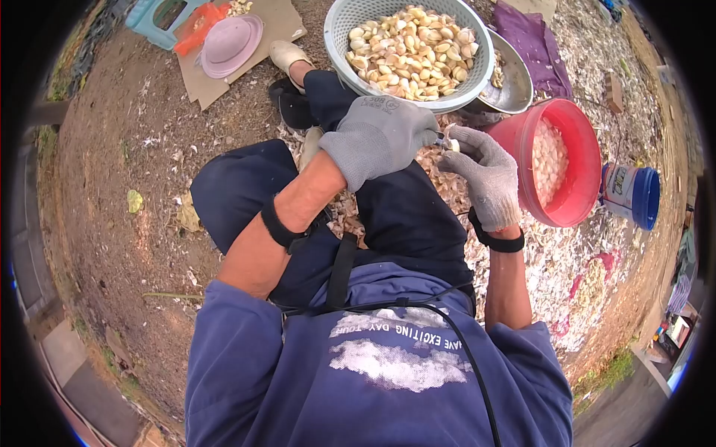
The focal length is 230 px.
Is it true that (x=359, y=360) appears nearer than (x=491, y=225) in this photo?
Yes

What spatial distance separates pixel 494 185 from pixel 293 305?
373 mm

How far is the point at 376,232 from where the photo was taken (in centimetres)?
41.2

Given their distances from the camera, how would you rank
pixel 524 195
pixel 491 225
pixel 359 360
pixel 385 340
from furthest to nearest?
pixel 524 195 > pixel 491 225 > pixel 385 340 > pixel 359 360

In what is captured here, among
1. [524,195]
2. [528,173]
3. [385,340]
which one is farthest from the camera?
[524,195]

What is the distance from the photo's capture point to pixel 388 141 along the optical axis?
0.706 ft

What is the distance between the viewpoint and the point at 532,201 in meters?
0.394

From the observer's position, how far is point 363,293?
1.177 ft

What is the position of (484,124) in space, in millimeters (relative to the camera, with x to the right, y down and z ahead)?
(423, -363, 660)

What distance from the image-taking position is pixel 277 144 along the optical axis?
506 mm

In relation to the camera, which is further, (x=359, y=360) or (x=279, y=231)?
(x=279, y=231)

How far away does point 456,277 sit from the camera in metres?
0.403

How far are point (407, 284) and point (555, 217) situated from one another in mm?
443

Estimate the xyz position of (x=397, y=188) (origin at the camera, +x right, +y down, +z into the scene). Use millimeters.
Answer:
(56, -64, 365)

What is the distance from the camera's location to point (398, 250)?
0.414 metres

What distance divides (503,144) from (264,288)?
1.867 ft

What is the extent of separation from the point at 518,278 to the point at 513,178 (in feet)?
0.489

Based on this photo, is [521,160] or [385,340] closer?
[385,340]

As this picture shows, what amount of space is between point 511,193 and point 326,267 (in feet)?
1.011

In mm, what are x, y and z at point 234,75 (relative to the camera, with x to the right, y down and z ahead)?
(-468, -559, 604)

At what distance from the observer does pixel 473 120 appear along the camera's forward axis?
0.661 meters

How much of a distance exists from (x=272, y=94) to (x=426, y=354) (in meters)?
0.759

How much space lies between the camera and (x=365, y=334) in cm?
23.3
